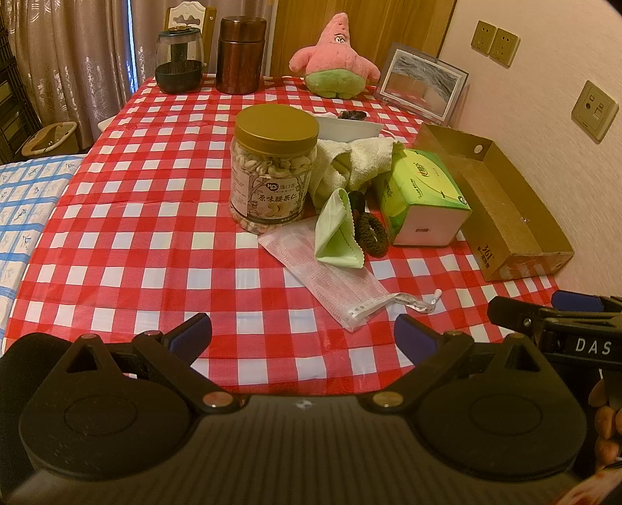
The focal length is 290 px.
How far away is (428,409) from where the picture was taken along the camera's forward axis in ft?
0.175

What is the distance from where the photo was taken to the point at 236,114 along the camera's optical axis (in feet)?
1.832

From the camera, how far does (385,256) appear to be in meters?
0.364

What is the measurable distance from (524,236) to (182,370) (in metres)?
0.594

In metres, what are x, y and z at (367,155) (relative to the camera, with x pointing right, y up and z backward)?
(0.085, 0.120, -0.362)

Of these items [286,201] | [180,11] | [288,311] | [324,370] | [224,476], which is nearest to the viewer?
[224,476]

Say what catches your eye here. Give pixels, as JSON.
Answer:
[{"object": "clear-wrapped pink face mask", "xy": [326, 272]}]

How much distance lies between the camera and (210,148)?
1.538 feet

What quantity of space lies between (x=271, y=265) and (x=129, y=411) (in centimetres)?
29.1

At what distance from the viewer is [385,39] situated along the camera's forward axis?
0.661m

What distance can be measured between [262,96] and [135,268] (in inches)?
20.26

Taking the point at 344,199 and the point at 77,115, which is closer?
the point at 344,199

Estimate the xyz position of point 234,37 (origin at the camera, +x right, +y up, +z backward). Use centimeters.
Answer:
(-15.7, 47.3, -52.0)

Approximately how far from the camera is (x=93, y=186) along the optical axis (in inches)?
14.57

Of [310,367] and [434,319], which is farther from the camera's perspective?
[434,319]

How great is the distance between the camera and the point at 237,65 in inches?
22.49

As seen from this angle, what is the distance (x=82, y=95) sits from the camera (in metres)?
1.285

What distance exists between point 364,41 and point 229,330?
81.4 cm
